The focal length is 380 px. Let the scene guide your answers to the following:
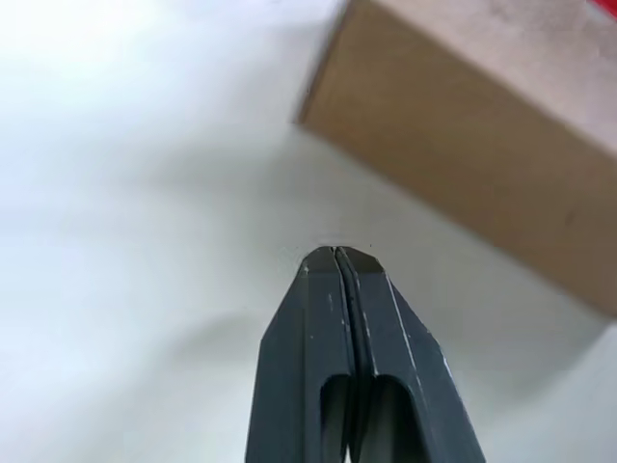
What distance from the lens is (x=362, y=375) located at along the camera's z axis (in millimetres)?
58

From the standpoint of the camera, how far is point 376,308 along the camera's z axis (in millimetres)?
65

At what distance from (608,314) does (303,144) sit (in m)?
0.145

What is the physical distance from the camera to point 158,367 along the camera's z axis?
0.340 feet

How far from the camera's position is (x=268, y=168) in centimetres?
14.1

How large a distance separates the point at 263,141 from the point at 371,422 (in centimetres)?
11.1

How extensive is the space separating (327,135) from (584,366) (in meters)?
0.131

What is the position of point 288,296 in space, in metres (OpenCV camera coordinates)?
(-0.004, 0.012, 0.073)

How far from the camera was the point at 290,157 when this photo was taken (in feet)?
0.477

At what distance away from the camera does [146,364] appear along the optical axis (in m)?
0.104

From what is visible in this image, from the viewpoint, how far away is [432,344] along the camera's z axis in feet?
0.203

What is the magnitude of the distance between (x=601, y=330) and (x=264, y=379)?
15.6cm

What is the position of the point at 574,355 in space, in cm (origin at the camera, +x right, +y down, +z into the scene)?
(10.1, 4.7, 14.0)

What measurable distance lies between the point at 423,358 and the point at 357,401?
0.013 m

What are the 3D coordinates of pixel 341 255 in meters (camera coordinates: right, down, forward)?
(0.008, 0.005, 0.084)

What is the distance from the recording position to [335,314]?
0.065 metres

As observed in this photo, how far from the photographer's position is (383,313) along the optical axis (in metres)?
0.065
